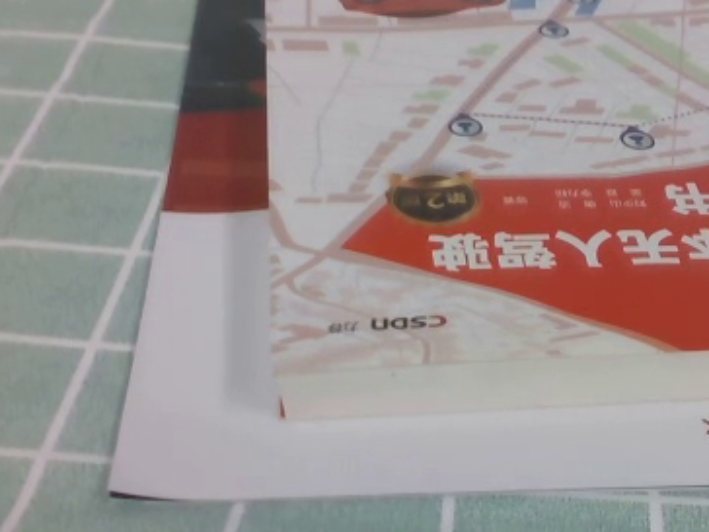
**Question:** Depth of the surface at (92, 115) minus depth of the surface at (76, 431), in mm? No need to be exact.
**Answer:** 125 millimeters

**Question:** Depth of the surface at (22, 53) minus depth of the book at (571, 199), in mm? No need to be exact.
**Answer:** 120 millimeters

**Question:** Depth of the surface at (18, 94) minus depth of the surface at (373, 217), in mm? No need to be exact.
**Answer:** 94 millimeters

**Question:** What is the direct line distance between the surface at (92, 115) and the book at (571, 199), in mm? No need to be exact.
**Answer:** 182 millimeters

